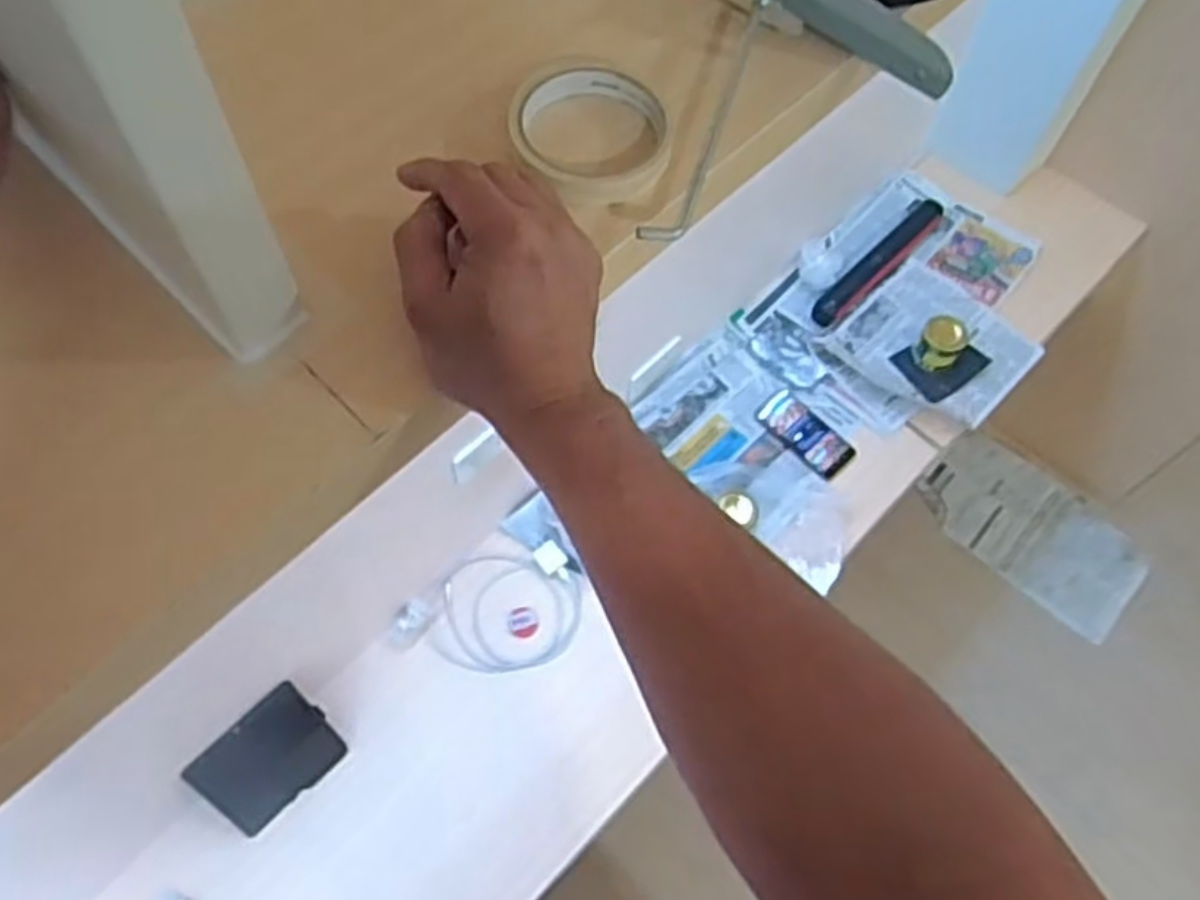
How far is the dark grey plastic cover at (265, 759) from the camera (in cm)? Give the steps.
Opposite edges: (213, 807), (322, 709)
Physical size ≈ 20.7 cm
Size in the image = √((322 − 213)² + (807 − 709)²) = 147 px
Focal length ≈ 970 px
Depth = focal length × physical size / size in the image = 970 × 20.7 / 147 = 136.6 cm
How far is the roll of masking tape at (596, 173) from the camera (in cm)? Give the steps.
Opposite edges: (508, 133), (669, 133)
Physical size ≈ 9.0 cm
Size in the image = 669 − 508 = 161 px
Depth = focal length × physical size / size in the image = 970 × 9.0 / 161 = 54.2 cm
